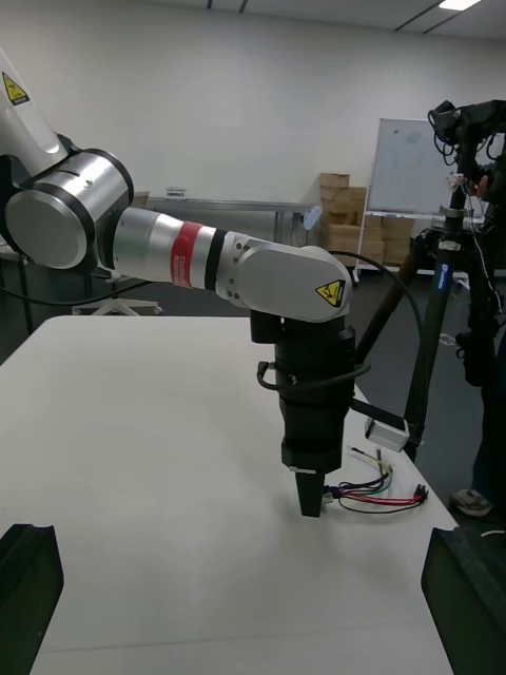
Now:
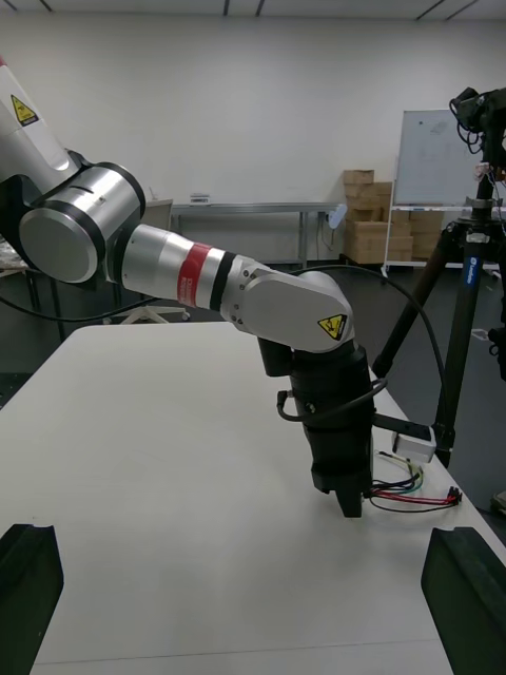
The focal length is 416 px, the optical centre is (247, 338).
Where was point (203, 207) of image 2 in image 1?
[180, 201]
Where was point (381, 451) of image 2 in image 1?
[352, 447]
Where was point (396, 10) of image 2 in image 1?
[377, 19]
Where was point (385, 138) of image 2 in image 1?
[361, 144]
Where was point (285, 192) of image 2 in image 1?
[262, 191]
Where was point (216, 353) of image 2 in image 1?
[192, 348]
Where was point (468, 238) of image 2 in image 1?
[440, 246]
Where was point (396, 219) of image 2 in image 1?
[369, 224]
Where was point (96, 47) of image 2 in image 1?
[74, 30]
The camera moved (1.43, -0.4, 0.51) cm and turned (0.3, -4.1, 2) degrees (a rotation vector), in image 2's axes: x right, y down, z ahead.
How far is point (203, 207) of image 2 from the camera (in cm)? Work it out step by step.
Match in image 1: (180, 201)
Lens distortion: small
With the camera's turn undone = (180, 201) rotated by (-0.3, 4.1, -2) degrees = (206, 207)
Shift in x = 206 - 203 = 3 px, too small to triangulate
Estimated depth ~ 473.1 cm
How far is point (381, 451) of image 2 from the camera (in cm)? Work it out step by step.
Match in image 1: (352, 447)
Lens distortion: small
With the camera's turn undone = (352, 447) rotated by (-0.3, 4.1, -2) degrees = (388, 447)
Shift in x = 388 - 381 = 7 px, too small to triangulate
Estimated depth ~ 62.8 cm
